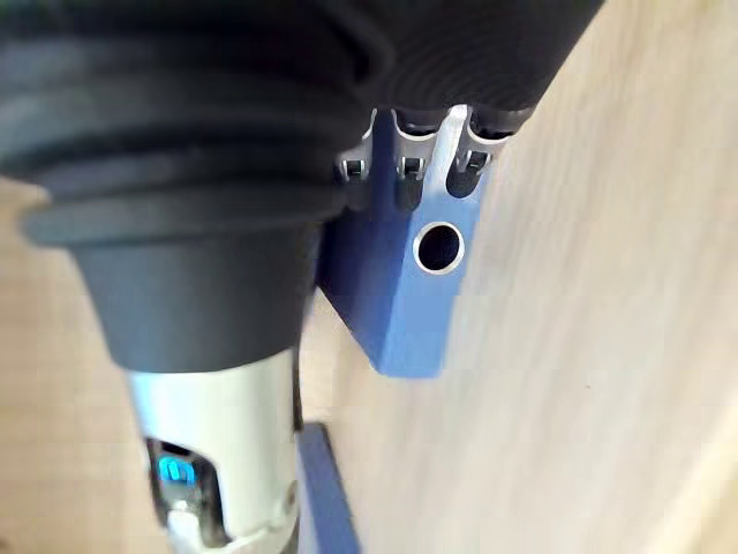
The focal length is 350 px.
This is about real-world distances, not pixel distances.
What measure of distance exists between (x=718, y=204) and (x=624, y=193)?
2.8 cm

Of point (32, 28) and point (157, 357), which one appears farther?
point (157, 357)

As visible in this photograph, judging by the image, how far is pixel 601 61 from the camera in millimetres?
126

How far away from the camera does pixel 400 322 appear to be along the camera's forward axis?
210 mm

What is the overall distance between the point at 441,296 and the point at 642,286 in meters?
0.104

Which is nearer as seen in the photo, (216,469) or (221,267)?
(221,267)

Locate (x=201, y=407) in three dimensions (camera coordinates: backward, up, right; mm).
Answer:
(-67, -23, -31)

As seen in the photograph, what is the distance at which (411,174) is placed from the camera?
140 mm

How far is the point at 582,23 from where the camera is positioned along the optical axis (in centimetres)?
6.0

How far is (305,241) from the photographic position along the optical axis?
6.2cm

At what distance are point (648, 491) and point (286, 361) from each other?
0.400 ft

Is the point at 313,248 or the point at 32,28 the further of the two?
the point at 313,248

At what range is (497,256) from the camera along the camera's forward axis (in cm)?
17.7

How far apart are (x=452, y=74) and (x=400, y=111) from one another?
0.133 feet

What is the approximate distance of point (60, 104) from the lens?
42 mm

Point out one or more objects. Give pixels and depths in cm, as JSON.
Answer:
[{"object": "blue folder", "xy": [404, 300], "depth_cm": 20.5}]

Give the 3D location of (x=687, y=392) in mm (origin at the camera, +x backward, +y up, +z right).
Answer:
(-99, -29, 95)

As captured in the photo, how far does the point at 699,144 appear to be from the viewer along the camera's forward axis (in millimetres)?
98
